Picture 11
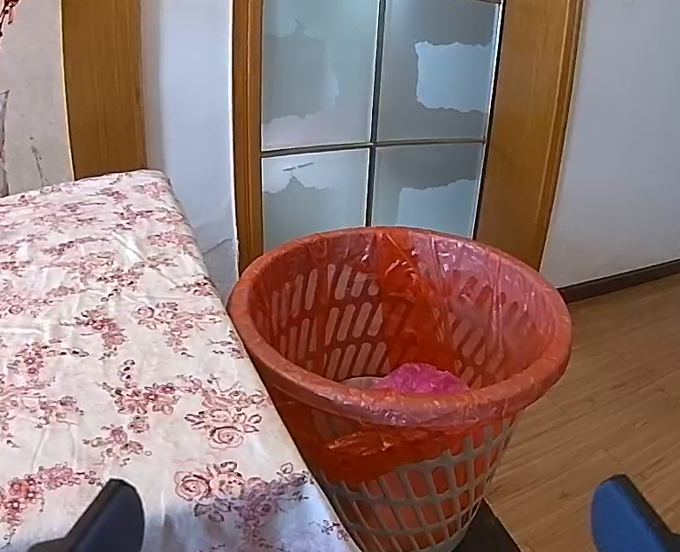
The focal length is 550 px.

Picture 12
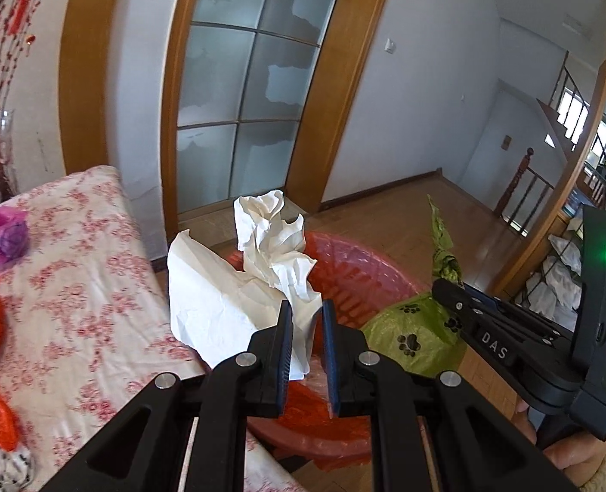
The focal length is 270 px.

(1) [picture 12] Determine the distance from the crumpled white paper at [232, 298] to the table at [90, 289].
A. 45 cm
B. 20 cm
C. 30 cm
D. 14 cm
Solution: B.
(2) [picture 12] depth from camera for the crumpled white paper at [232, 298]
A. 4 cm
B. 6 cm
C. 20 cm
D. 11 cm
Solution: D.
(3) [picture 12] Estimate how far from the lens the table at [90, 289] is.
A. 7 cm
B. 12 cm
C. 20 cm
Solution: C.
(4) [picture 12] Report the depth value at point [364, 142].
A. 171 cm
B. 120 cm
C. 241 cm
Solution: A.
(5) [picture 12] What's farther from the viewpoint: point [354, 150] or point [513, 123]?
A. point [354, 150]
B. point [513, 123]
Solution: B.
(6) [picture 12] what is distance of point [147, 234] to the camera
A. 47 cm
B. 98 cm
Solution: B.
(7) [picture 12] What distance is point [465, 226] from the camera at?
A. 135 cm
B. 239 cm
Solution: B.
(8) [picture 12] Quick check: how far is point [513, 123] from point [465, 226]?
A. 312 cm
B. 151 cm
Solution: A.
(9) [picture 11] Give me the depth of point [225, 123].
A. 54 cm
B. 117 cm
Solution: B.
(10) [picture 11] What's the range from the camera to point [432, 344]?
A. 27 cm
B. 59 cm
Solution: B.
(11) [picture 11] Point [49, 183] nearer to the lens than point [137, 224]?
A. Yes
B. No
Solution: B.
